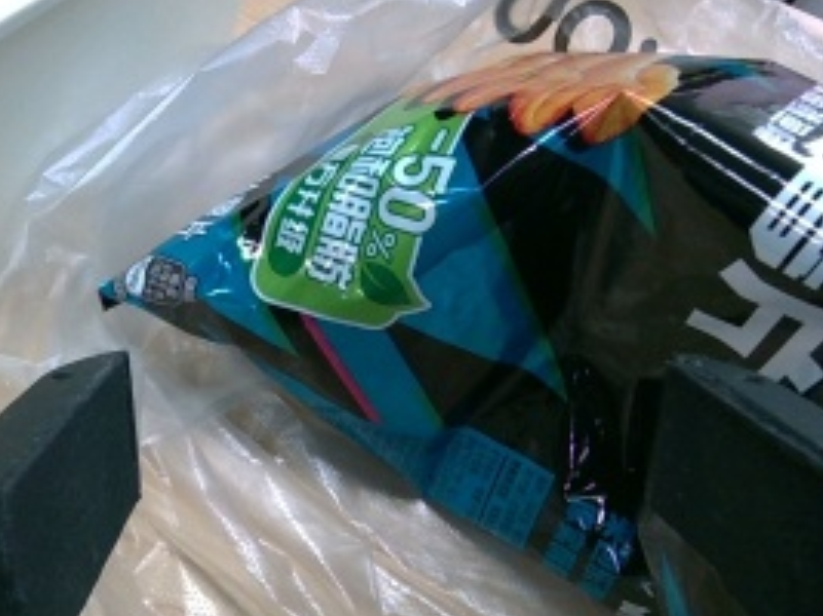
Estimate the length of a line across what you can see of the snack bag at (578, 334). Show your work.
Physical size ≈ 11.2 cm
Edge pixels: (467, 518), (744, 62)
Apparent size = √((744 − 467)² + (518 − 62)²) = 534 px
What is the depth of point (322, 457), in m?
0.170
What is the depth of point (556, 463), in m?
0.148
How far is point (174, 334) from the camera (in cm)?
17.2
